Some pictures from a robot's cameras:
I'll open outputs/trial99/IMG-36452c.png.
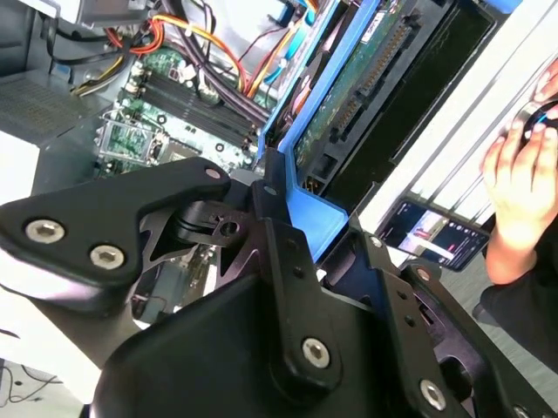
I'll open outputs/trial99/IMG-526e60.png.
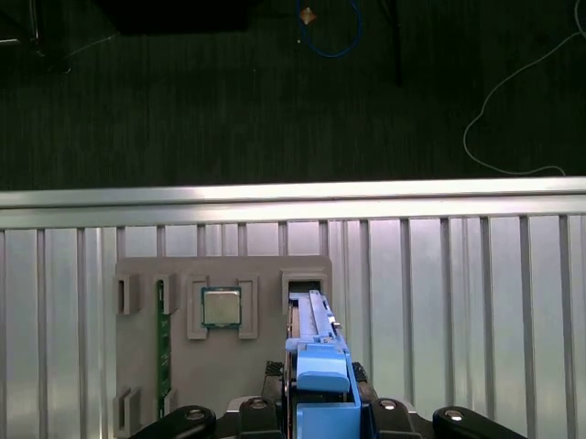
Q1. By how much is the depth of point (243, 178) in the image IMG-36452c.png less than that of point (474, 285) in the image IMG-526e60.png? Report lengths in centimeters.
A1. 22.7 cm

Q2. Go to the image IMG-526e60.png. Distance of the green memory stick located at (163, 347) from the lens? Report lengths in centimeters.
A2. about 32.5 cm

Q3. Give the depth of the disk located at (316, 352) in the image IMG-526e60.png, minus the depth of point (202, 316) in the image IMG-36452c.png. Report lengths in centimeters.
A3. 6.8 cm

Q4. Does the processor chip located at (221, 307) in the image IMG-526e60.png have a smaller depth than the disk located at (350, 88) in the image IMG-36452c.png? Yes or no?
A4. no

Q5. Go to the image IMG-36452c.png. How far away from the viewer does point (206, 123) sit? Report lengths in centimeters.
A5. about 41.0 cm

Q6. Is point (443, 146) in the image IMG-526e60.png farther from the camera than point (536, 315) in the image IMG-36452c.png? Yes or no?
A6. yes

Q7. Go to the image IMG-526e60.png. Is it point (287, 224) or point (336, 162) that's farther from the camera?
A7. point (336, 162)

